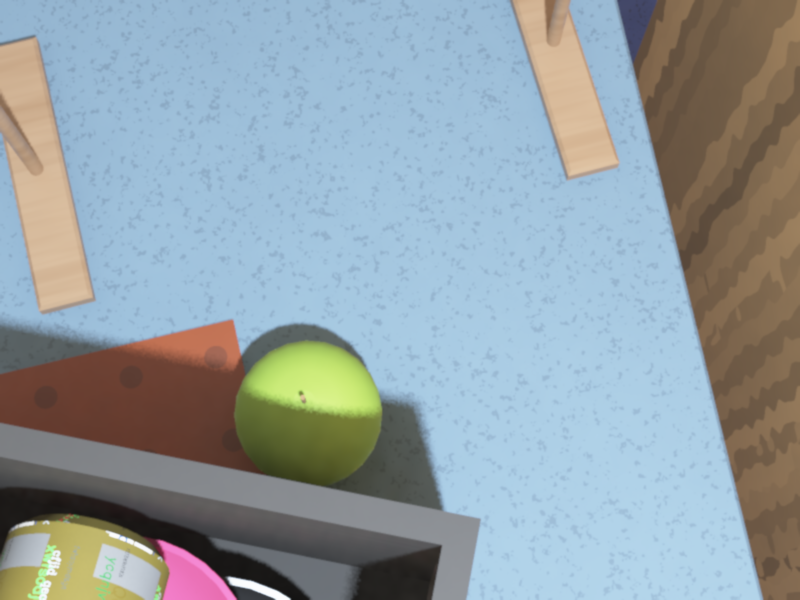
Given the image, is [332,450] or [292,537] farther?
[332,450]

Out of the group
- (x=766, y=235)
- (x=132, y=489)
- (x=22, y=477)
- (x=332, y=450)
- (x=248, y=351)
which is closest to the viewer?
(x=132, y=489)

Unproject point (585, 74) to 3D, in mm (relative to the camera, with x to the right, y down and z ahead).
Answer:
(105, -128, 791)

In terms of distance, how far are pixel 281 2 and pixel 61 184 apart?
16.7 centimetres

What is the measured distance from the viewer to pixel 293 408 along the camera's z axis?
68.2cm

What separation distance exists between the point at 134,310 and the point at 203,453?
8.9cm

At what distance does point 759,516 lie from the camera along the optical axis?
1.058 meters

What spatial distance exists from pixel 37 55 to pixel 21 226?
0.334ft

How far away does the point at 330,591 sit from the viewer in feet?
2.376

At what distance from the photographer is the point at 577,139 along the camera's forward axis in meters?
0.781

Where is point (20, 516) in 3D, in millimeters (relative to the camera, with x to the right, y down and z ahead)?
(-200, 114, 734)

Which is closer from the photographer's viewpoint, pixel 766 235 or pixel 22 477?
pixel 22 477

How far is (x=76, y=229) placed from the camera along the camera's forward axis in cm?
76.9

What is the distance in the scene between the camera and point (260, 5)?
0.815 metres

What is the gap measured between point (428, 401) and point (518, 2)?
9.33 inches

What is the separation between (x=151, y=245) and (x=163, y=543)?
20.5cm

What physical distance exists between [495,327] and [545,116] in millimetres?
128

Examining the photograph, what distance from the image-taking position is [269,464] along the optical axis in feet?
2.274

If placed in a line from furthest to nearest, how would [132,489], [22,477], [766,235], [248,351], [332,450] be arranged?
1. [766,235]
2. [248,351]
3. [332,450]
4. [22,477]
5. [132,489]

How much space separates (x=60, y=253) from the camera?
0.764m

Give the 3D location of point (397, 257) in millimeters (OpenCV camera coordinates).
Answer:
(-1, -24, 776)

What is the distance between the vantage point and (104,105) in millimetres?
799
